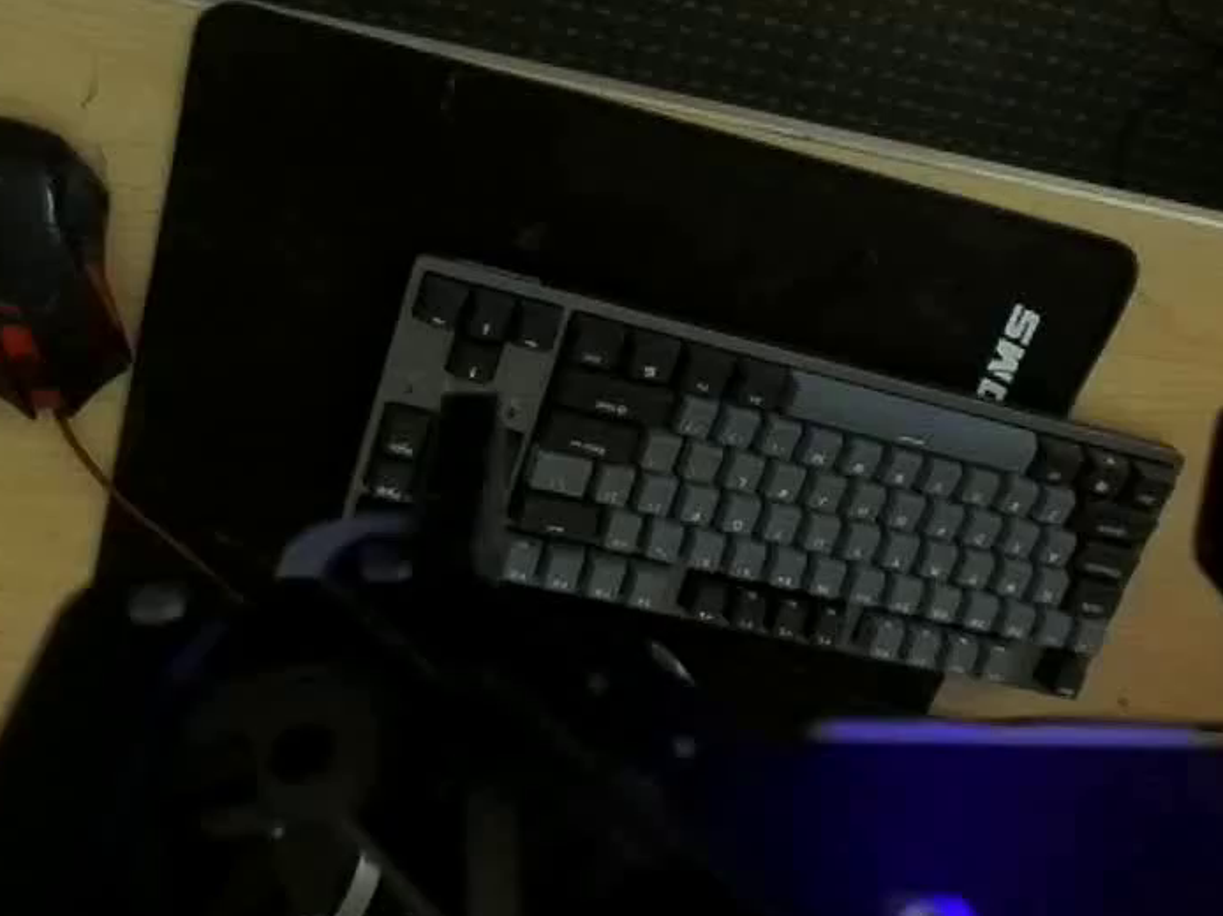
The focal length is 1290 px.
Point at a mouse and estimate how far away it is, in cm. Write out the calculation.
Location: (22, 265)
Edge pixels: (0, 116), (43, 413)
Apparent span = sqrt((43 - 0)^2 + (413 - 116)^2) = 300 px
Real span ≈ 11.7 cm
Distance = focal length * real span / apparent span = 1290 * 11.7 / 300 = 50.3 cm
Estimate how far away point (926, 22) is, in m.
1.360
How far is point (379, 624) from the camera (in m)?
0.107
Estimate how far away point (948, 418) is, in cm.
56.2
